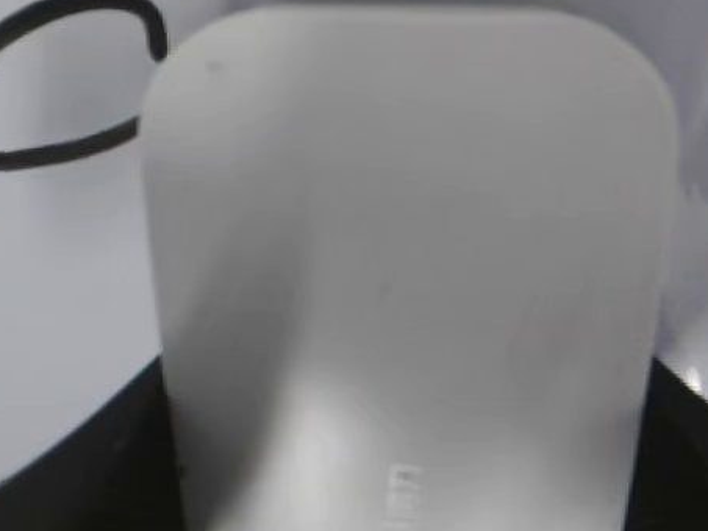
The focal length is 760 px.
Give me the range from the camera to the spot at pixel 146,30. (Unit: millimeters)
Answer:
Roughly 117 millimeters
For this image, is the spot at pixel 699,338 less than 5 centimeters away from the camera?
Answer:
Nope
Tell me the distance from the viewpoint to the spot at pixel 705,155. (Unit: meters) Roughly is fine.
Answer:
Roughly 0.11 meters
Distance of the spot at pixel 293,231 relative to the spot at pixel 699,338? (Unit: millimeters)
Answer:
Roughly 78 millimeters
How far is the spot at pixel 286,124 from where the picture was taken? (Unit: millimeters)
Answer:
Roughly 90 millimeters
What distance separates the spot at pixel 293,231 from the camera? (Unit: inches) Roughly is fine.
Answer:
Roughly 4 inches
